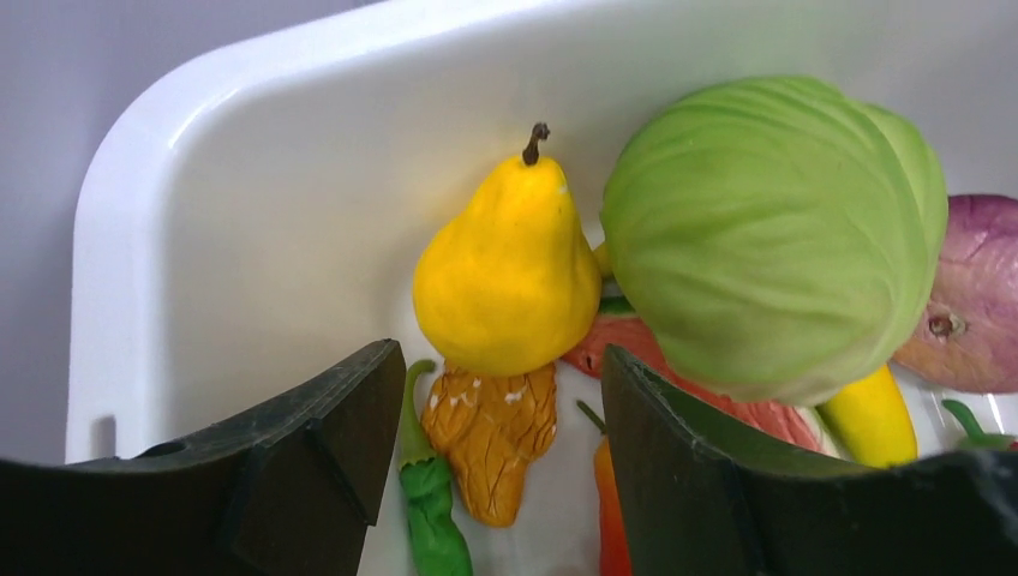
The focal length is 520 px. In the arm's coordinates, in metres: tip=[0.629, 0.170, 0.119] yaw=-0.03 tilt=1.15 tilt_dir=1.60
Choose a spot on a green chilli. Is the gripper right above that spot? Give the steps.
Green chilli: at (430, 510)
Going straight down, the gripper lands at: (520, 369)
Gap right in the image ≈ -0.040 m
Gap up in the image ≈ -0.053 m
Image right, in the arm's axes = (cos(yaw), sin(yaw)) = (cos(-0.03), sin(-0.03)) = (1.000, -0.030)
Image up, in the arm's axes = (-sin(yaw), cos(yaw)) = (0.030, 1.000)
Move = gap right × image right + gap up × image up = -0.040 × (1.000, -0.030) + (-0.053) × (0.030, 1.000) = (-0.042, -0.052) m
Target = tip + move = (0.629, 0.170) + (-0.042, -0.052) = (0.587, 0.118) m
Distance to move = √((-0.042)² + (-0.052)²) = 0.067 m
Lined up (within 0.02 m)? 0.067 ≥ 0.02, so no
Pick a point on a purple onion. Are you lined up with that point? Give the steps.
Purple onion: at (972, 301)
Going straight down, the gripper lands at: (520, 369)
Gap right in the image ≈ 0.154 m
Gap up in the image ≈ 0.021 m
Image right, in the arm's axes = (cos(yaw), sin(yaw)) = (cos(-0.03), sin(-0.03)) = (1.000, -0.030)
Image up, in the arm's axes = (-sin(yaw), cos(yaw)) = (0.030, 1.000)
Move = gap right × image right + gap up × image up = 0.154 × (1.000, -0.030) + 0.021 × (0.030, 1.000) = (0.155, 0.016) m
Target = tip + move = (0.629, 0.170) + (0.155, 0.016) = (0.784, 0.186) m
Distance to move = √(0.155² + 0.016²) = 0.156 m
Lined up (within 0.02 m)? 0.156 ≥ 0.02, so no
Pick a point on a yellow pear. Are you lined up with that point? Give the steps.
Yellow pear: at (507, 276)
Going straight down, the gripper lands at: (520, 369)
Gap right in the image ≈ -0.002 m
Gap up in the image ≈ 0.029 m
Image right, in the arm's axes = (cos(yaw), sin(yaw)) = (cos(-0.03), sin(-0.03)) = (1.000, -0.030)
Image up, in the arm's axes = (-sin(yaw), cos(yaw)) = (0.030, 1.000)
Move = gap right × image right + gap up × image up = -0.002 × (1.000, -0.030) + 0.029 × (0.030, 1.000) = (-0.001, 0.029) m
Target = tip + move = (0.629, 0.170) + (-0.001, 0.029) = (0.628, 0.199) m
Distance to move = √((-0.001)² + 0.029²) = 0.029 m
Lined up (within 0.02 m)? 0.029 ≥ 0.02, so no
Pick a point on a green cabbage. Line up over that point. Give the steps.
Green cabbage: at (768, 229)
Going straight down, the gripper lands at: (520, 369)
Gap right in the image ≈ 0.068 m
Gap up in the image ≈ 0.024 m
Image right, in the arm's axes = (cos(yaw), sin(yaw)) = (cos(-0.03), sin(-0.03)) = (1.000, -0.030)
Image up, in the arm's axes = (-sin(yaw), cos(yaw)) = (0.030, 1.000)
Move = gap right × image right + gap up × image up = 0.068 × (1.000, -0.030) + 0.024 × (0.030, 1.000) = (0.069, 0.022) m
Target = tip + move = (0.629, 0.170) + (0.069, 0.022) = (0.698, 0.192) m
Distance to move = √(0.069² + 0.022²) = 0.072 m
Lined up to begin with (within 0.02 m)? 0.072 ≥ 0.02, so no
